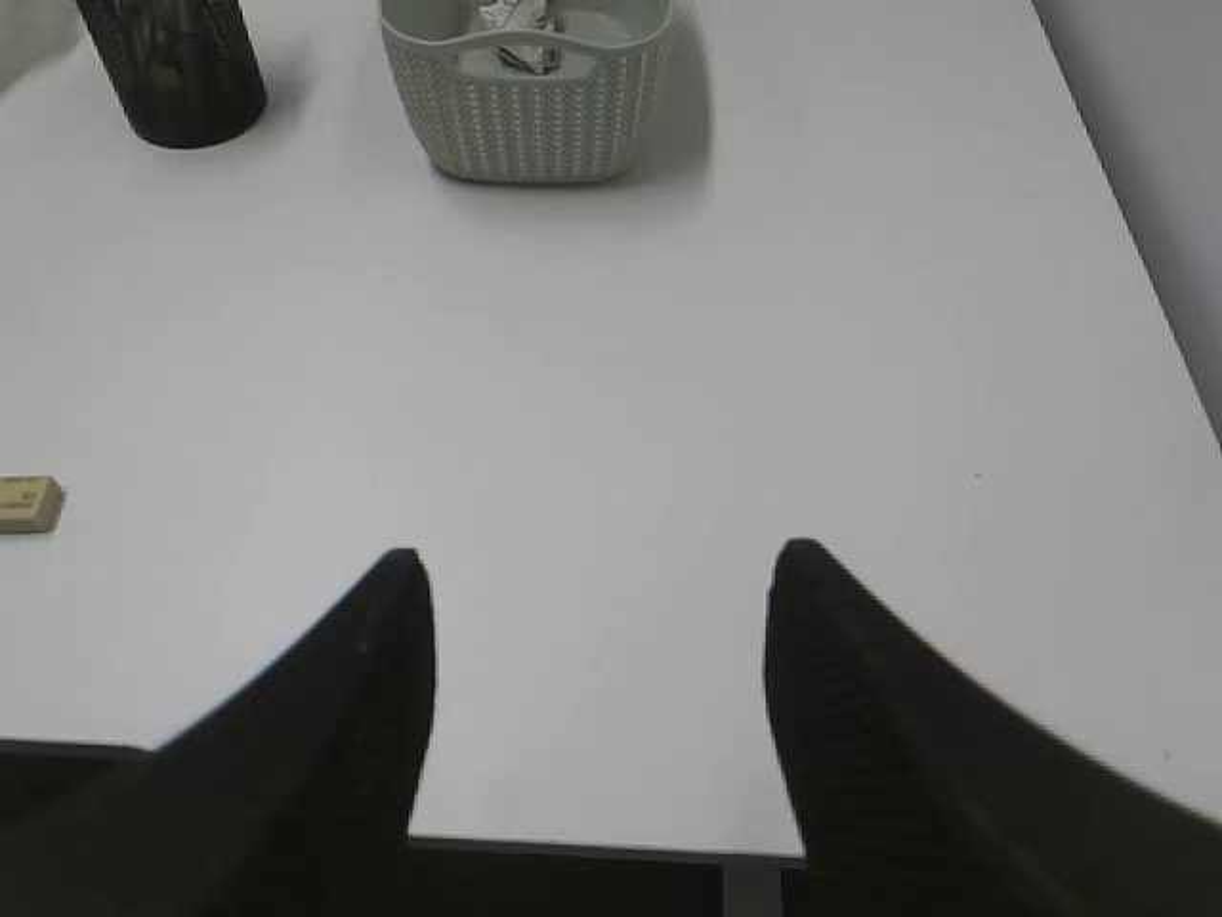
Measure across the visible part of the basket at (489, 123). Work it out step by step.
Actual size ~ 13.1 cm
Edge pixels: (398, 91), (659, 91)
Size in the image = 659 - 398 = 261 px
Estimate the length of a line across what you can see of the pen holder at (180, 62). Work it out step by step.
Actual size ~ 7.3 cm
Edge pixels: (114, 82), (248, 40)
Size in the image = sqrt((248 - 114)**2 + (82 - 40)**2) = 140 px
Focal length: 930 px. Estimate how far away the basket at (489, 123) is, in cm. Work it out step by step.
Depth = focal length * actual size / size in the image = 930 * 13.1 / 261 = 46.7 cm
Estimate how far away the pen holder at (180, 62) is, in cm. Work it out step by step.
Depth = focal length * actual size / size in the image = 930 * 7.3 / 140 = 48.5 cm
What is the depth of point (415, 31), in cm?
51.7
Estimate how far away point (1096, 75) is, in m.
0.58
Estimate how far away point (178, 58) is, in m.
0.49
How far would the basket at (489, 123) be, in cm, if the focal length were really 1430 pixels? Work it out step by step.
Depth = focal length * actual size / size in the image = 1430 * 13.1 / 261 = 71.8 cm
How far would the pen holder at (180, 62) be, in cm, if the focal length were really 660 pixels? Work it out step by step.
Depth = focal length * actual size / size in the image = 660 * 7.3 / 140 = 34.4 cm
